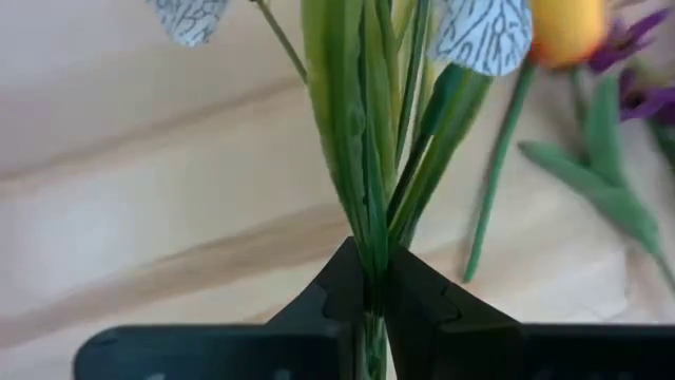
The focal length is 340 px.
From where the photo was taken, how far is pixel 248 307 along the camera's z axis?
0.603 ft

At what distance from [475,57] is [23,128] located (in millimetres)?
180

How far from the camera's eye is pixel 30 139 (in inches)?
5.77

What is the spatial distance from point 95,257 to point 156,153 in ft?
0.198

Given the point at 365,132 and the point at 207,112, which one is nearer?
the point at 365,132

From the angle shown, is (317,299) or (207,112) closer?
(317,299)

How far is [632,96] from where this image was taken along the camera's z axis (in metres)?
0.183

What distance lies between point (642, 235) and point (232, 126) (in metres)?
0.249

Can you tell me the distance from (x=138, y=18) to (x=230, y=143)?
0.204 ft

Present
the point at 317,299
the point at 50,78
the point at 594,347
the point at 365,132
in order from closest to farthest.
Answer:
the point at 594,347 < the point at 317,299 < the point at 365,132 < the point at 50,78

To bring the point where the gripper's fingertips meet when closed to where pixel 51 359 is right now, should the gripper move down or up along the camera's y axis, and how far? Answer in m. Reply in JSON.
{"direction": "down", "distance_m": 0.066}

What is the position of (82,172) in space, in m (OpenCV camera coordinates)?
(-0.117, -0.010, 0.153)

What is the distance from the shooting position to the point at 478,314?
0.061m

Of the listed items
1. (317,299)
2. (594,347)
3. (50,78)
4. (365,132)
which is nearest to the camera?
(594,347)

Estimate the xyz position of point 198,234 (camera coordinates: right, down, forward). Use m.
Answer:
(-0.070, 0.020, 0.169)

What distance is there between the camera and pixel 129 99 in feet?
0.488

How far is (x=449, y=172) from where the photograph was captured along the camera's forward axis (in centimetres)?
18.1

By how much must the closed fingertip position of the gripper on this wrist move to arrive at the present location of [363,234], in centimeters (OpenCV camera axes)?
(-0.4, -0.8, -1.5)

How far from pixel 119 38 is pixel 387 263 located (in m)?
0.144

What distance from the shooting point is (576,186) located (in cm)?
19.3

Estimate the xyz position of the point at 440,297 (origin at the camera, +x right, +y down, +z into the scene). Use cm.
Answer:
(2.0, 2.0, 6.7)

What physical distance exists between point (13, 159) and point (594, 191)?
29.3cm

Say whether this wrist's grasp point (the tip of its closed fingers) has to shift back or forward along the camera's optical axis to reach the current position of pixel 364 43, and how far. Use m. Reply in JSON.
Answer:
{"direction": "back", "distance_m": 0.029}

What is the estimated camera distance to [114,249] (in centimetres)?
16.5

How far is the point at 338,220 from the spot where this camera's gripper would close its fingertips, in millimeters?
71

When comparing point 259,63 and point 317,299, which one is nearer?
point 317,299

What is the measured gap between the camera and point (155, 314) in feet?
0.578
